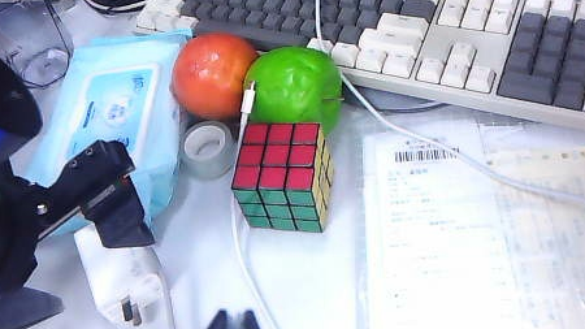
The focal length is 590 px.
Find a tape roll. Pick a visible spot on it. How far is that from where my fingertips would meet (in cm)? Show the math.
Where the fingertips would meet: at (234, 319), depth ≈ 9.6 cm
Tape roll: at (208, 148), depth ≈ 49.9 cm
Ahead = object depth − fingertip depth = 49.9 − 9.6 = 40.3 cm
Right of the fingertips ≈ -6.0 cm
Down from the fingertips ≈ 1.3 cm
Total distance = √(ahead² + right² + down²) = √(40.3² + (-6.0)² + 1.3²) = 40.8 cm
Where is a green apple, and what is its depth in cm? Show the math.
Position in the image: (298, 78)
Opposite edges: (245, 79), (341, 92)
Size in the image = √((341 − 245)² + (92 − 79)²) = 97 px
Real size ≈ 7.8 cm
Depth = focal length × real size ÷ size in the image = 590 × 7.8 ÷ 97 = 47.4 cm
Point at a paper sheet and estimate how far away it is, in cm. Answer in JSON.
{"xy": [503, 291], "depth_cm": 37.0}
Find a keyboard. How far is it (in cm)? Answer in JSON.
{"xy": [511, 39], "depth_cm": 46.9}
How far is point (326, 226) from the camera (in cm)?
44.0
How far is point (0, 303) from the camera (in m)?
0.331
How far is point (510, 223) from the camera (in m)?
0.400
